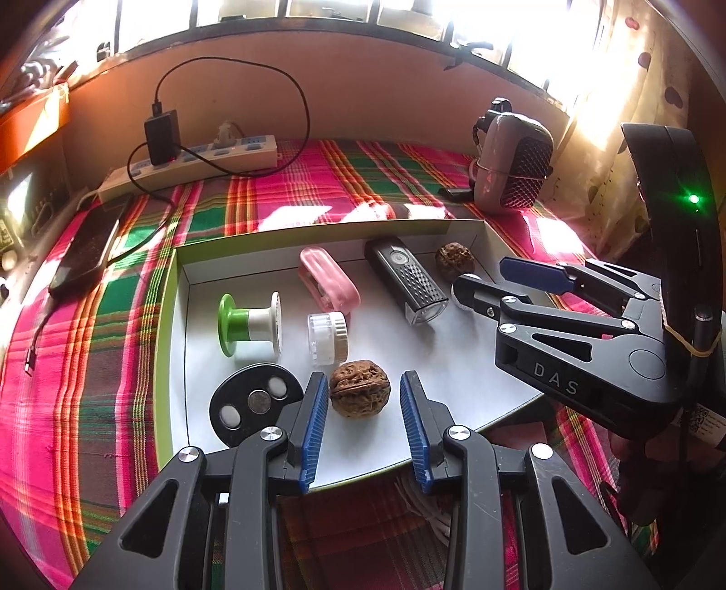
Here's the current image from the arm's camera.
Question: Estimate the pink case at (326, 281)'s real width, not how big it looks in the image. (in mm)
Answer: 24 mm

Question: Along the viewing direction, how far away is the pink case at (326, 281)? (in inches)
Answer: 6 in

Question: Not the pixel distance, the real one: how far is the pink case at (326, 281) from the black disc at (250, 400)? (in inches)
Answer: 3 in

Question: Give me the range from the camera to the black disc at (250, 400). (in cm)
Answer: 11 cm

